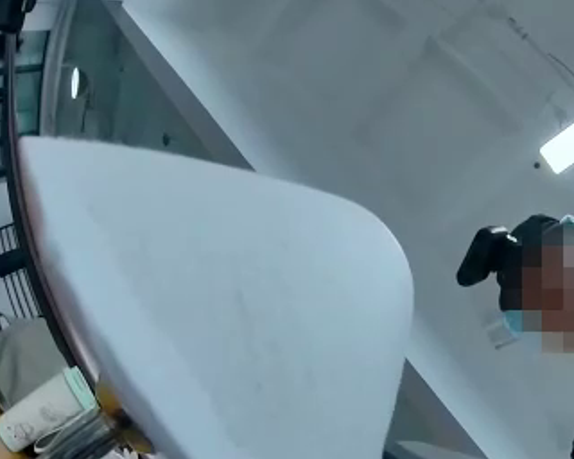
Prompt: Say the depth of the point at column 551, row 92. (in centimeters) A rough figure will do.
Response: Its depth is about 144 cm.

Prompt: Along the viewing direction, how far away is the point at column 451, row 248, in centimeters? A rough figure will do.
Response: It's about 216 cm away.

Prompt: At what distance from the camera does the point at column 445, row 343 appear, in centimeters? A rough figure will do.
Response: Roughly 176 cm from the viewpoint.

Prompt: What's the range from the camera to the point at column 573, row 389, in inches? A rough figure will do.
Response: Somewhere near 48 in.

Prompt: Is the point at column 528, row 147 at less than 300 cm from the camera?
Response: yes

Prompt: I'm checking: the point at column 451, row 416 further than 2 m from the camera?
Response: no

